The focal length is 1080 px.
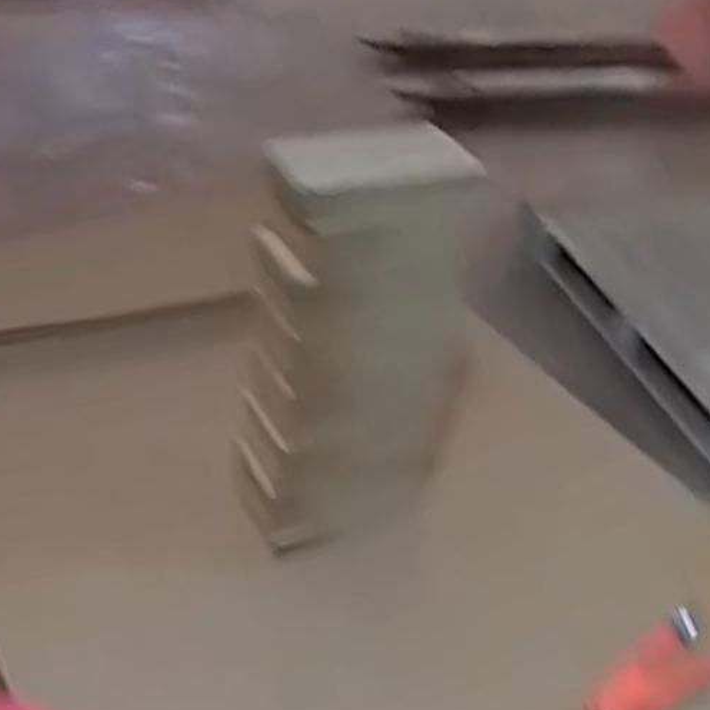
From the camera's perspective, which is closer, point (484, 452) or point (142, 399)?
point (484, 452)

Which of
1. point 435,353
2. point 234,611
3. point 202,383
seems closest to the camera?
point 435,353

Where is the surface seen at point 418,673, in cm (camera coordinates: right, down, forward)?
(6.1, 30.9, 106.7)

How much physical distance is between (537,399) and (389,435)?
14.4cm

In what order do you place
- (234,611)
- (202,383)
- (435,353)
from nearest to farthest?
(435,353) → (234,611) → (202,383)

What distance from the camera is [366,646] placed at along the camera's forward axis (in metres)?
1.078

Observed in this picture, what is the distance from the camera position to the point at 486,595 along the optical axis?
1058 mm

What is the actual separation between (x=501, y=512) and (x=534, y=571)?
6.4 centimetres

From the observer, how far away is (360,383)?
101.3cm

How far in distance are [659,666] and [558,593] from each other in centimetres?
10.9

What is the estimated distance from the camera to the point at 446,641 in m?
1.064

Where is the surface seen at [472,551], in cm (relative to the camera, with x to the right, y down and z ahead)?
(11.4, 19.0, 106.2)

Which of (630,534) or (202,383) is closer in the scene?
(630,534)

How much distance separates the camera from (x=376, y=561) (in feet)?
3.525

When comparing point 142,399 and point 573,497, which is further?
point 142,399

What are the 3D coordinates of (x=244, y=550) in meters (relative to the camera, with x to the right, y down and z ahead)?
(-0.111, 0.196, 1.094)

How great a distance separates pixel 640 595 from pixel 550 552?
0.427ft

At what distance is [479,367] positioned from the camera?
1.007m

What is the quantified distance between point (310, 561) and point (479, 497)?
18.1cm

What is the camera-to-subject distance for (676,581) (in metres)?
1.115

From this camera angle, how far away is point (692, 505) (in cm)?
110.4

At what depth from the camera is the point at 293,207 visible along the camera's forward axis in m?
0.902

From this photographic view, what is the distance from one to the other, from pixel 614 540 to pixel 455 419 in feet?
0.719
